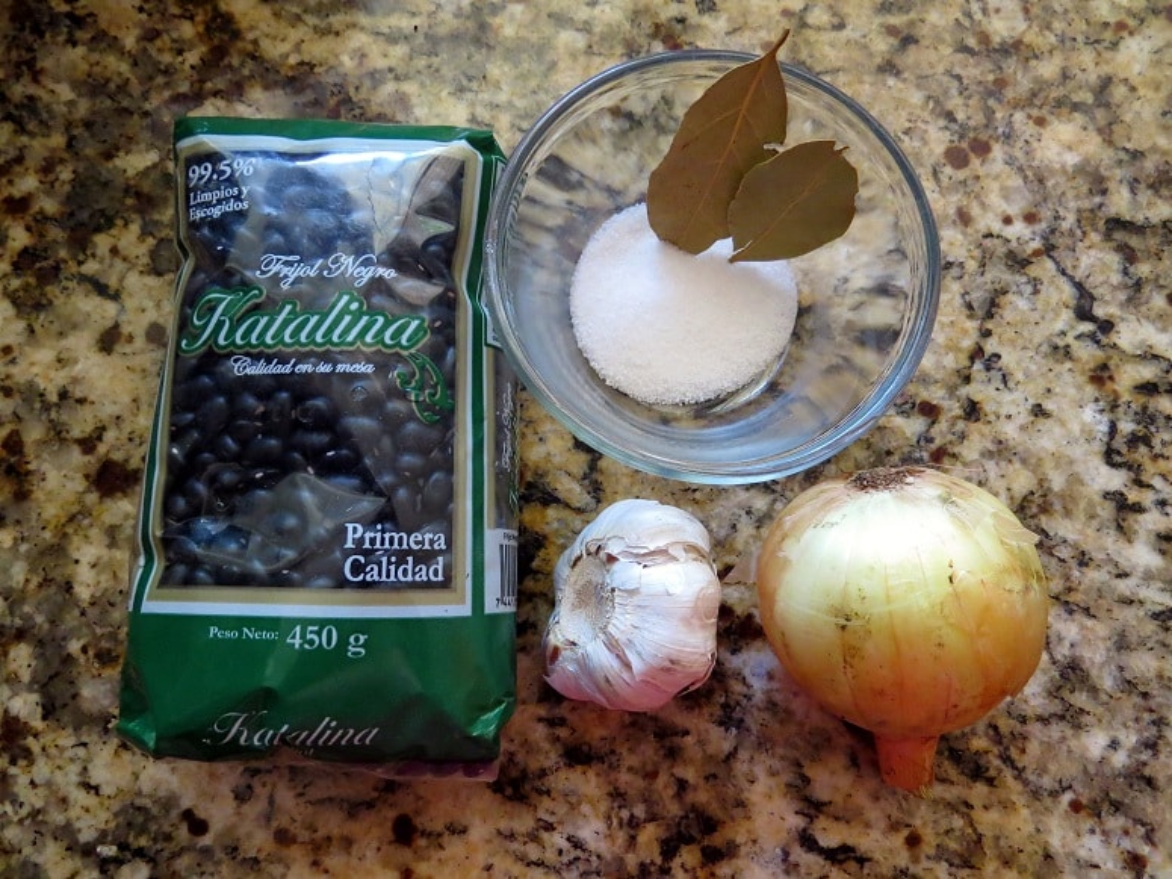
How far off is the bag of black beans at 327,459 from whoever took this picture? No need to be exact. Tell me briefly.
Around 354mm.
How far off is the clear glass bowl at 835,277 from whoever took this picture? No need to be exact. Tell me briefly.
Around 390mm.
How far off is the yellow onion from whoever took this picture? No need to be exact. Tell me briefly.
Around 345mm.
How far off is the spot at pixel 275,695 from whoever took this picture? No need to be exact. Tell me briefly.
Around 349mm.
